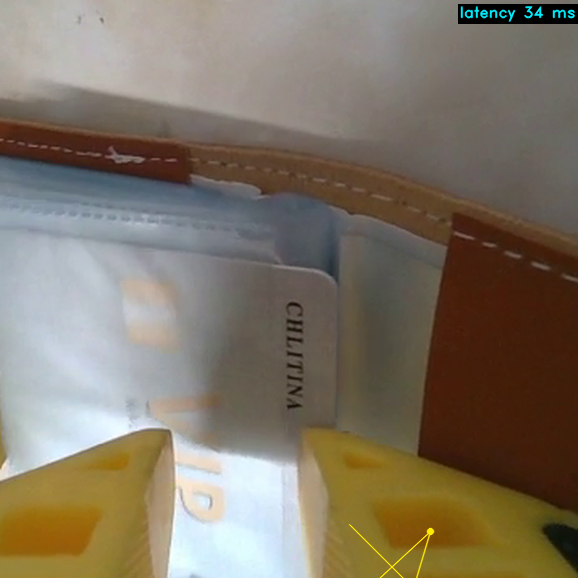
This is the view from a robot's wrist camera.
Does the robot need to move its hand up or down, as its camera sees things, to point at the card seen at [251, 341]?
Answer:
Up.
